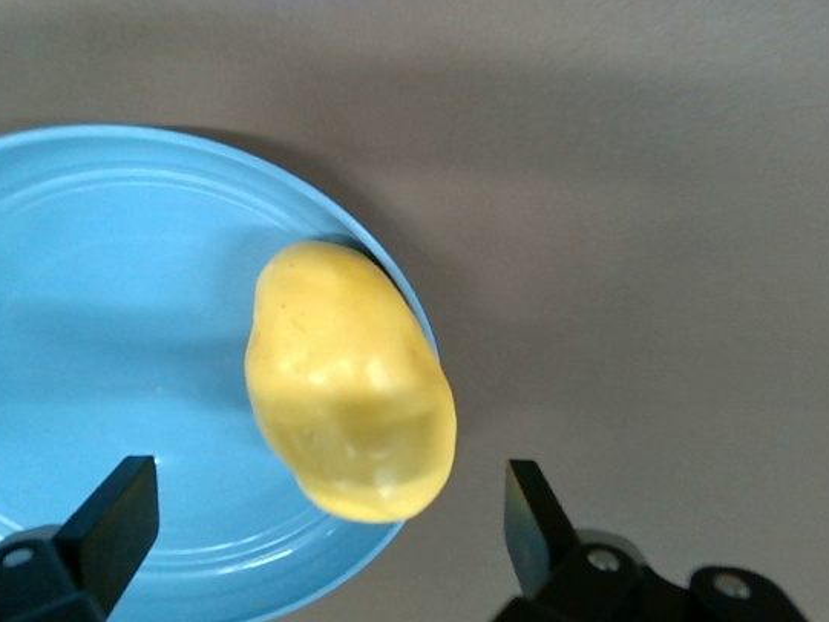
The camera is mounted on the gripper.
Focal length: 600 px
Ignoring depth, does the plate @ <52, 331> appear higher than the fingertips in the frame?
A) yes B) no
A
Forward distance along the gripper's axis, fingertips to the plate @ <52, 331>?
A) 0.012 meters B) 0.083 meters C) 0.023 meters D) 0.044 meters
D
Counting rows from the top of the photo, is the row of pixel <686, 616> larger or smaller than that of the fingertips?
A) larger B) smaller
A
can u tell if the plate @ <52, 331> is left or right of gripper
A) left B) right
A
